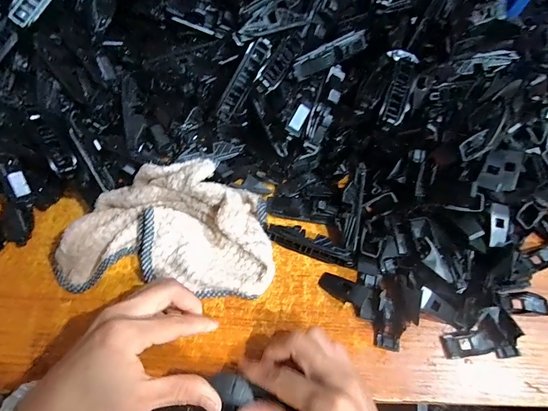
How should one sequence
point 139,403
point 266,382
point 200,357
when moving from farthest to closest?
point 200,357, point 266,382, point 139,403

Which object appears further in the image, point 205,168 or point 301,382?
point 205,168

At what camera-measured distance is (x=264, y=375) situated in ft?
0.746

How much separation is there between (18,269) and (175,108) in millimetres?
200

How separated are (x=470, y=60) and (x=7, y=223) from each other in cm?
45.7

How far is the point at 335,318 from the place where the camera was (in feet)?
0.933

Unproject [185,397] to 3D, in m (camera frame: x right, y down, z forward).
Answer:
(-0.057, 0.123, 0.209)

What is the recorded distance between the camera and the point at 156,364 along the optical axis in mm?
261

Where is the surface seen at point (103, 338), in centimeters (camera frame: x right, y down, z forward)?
(-10.3, 8.0, 19.6)

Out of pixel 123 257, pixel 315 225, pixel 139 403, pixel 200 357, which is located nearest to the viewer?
pixel 139 403

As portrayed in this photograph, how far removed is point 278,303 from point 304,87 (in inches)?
7.51

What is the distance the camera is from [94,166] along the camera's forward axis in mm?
294

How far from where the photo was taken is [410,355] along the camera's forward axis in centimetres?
27.7

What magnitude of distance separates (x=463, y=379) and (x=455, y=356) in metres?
0.018

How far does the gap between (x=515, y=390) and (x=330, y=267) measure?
0.168 meters

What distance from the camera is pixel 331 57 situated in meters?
0.296

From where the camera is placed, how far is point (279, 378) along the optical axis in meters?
0.222

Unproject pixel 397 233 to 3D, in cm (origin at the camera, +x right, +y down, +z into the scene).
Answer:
(11.0, 2.5, 30.1)

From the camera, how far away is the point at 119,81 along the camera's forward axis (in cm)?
30.4

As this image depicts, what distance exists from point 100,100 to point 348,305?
0.292 m

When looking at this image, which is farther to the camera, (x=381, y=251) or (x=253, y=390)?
(x=381, y=251)

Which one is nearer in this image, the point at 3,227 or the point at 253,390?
the point at 253,390

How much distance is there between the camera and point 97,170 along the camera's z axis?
0.972ft
